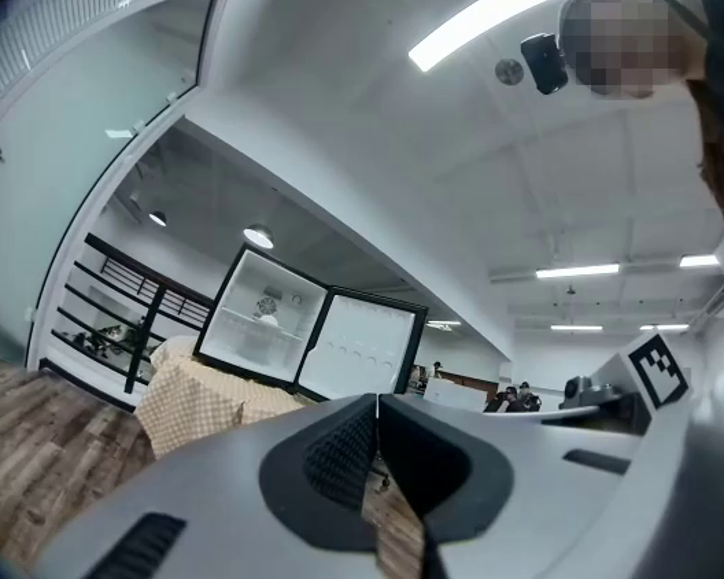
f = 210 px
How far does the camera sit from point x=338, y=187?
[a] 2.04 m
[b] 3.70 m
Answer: a
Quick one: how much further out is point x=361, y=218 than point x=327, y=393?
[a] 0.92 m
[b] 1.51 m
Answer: b
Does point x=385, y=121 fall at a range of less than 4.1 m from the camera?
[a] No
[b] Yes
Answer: b
